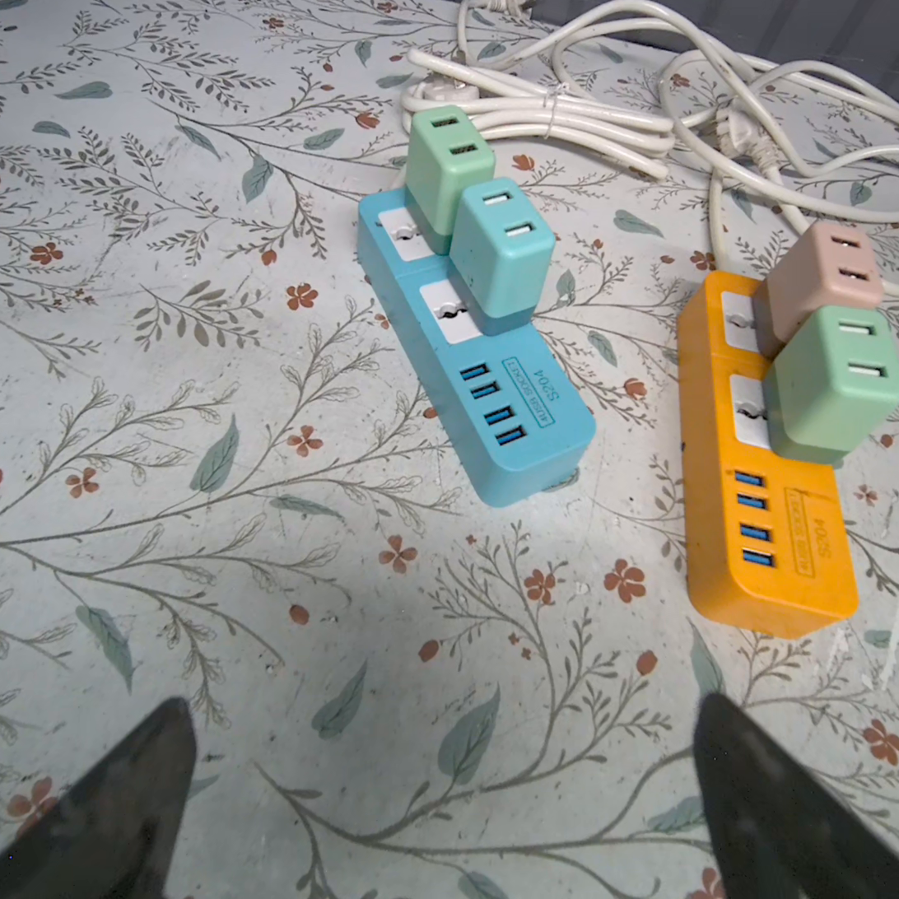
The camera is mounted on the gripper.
Measuring x from the photo's centre, increasing to the right, is the teal plug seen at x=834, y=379's horizontal error positive or negative?
positive
If the blue power strip seen at x=516, y=416 and the teal plug were packed in a box in reverse order from how the photo shows them, which side would the teal plug be on, left or right?
left
Which edge of the photo, right or left, is the orange power strip seen at x=763, y=509 nearer to?
right
Is the orange power strip seen at x=763, y=509's pixel column index in the image higher than the blue power strip seen at x=516, y=416's?
yes
